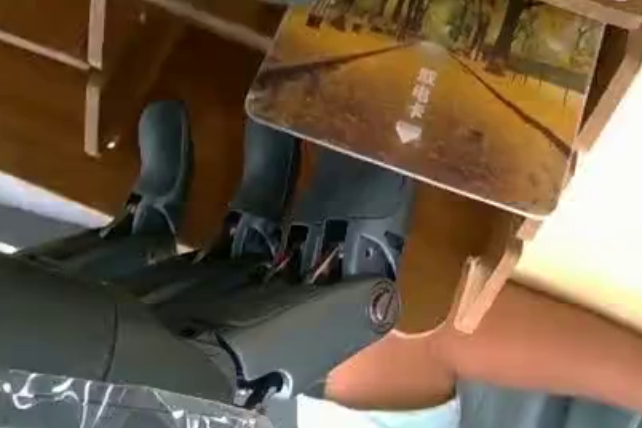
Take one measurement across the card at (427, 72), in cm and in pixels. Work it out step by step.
Actual span ≈ 5.6 cm
Opposite edges: (283, 23), (579, 124)
Span in the image = √((579 − 283)² + (124 − 23)²) = 313 px
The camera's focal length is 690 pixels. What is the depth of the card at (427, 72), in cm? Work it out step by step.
Depth = focal length × actual span ÷ span in the image = 690 × 5.6 ÷ 313 = 12.3 cm
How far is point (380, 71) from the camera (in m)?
0.126
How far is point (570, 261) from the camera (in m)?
0.408
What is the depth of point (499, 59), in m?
0.125
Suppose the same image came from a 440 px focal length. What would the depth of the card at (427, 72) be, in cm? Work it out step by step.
Depth = focal length × actual span ÷ span in the image = 440 × 5.6 ÷ 313 = 7.9 cm
